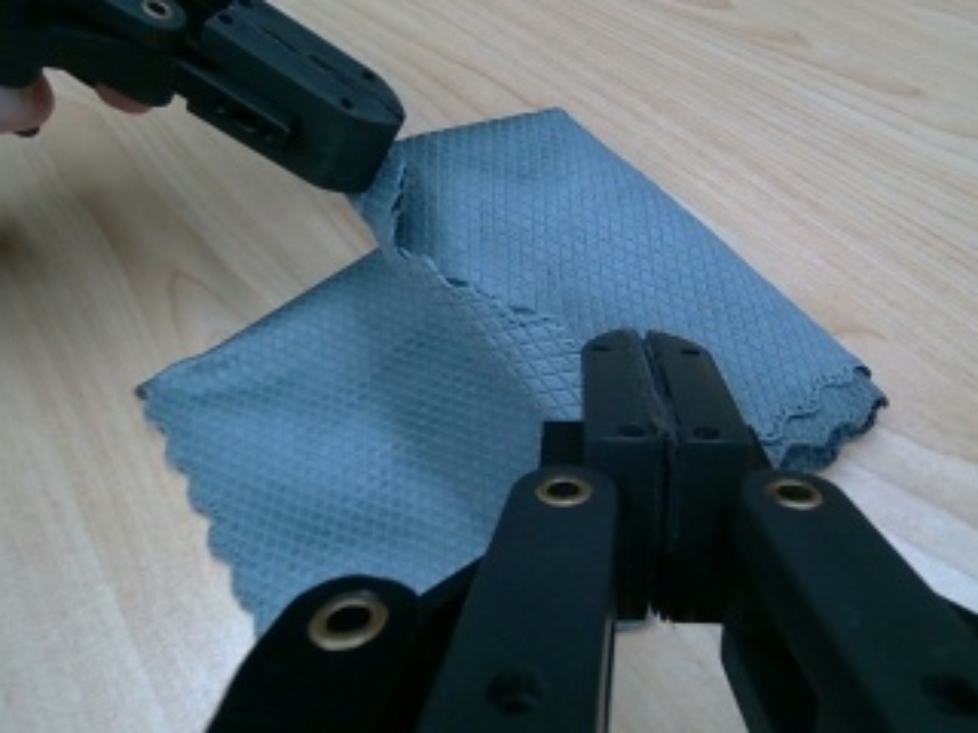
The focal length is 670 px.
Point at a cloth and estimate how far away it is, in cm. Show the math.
Pixel: (349, 423)
Edges: (166, 440), (745, 263)
Size in pixels = sqrt((745 - 166)**2 + (440 - 263)**2) = 605 px
Physical size ~ 15.0 cm
Depth = focal length * physical size / size in pixels = 670 * 15.0 / 605 = 16.6 cm
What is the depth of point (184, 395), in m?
0.17
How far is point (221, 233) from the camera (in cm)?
20.8
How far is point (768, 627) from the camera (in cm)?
6.7
